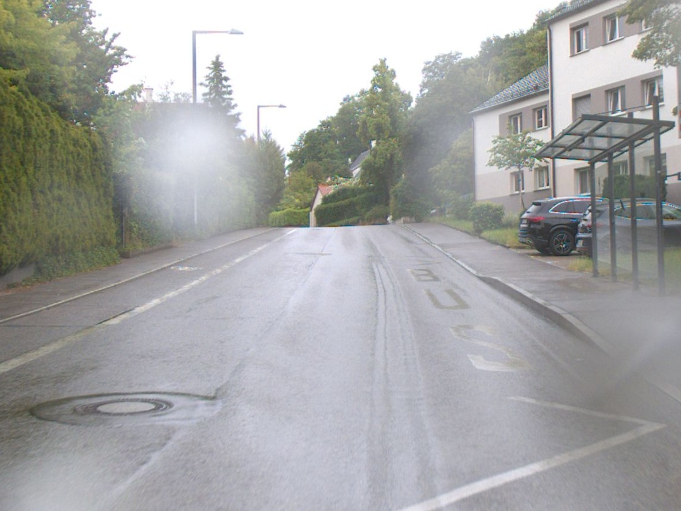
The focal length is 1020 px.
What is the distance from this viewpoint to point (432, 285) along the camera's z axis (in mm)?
20277

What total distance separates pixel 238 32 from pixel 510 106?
1578 centimetres

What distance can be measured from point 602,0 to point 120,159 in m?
19.9

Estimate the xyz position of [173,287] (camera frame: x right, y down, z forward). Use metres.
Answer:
(-3.17, 0.57, 20.00)

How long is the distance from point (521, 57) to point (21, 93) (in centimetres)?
4754

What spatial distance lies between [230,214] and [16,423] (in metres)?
43.1

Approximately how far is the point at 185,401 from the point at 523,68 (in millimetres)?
57088

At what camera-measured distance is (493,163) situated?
4661 cm

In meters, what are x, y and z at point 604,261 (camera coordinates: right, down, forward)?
(5.59, 0.14, 21.30)

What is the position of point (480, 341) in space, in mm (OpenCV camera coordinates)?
(1679, 982, 12181)

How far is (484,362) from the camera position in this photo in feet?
34.8

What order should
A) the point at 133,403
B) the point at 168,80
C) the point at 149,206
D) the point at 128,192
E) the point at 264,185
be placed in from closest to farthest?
the point at 133,403 → the point at 128,192 → the point at 149,206 → the point at 168,80 → the point at 264,185

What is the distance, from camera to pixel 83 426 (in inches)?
300

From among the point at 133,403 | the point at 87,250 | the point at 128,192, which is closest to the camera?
the point at 133,403

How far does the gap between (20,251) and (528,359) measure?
11.3 metres

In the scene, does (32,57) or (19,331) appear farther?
(32,57)

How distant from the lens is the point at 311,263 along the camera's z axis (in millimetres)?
27271

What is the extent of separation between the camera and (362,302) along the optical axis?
55.4ft

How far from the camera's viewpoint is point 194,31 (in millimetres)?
41434

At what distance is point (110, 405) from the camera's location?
842 centimetres

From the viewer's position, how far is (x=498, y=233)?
36203 mm

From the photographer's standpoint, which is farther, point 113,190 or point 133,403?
point 113,190

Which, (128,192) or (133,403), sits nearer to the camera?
(133,403)
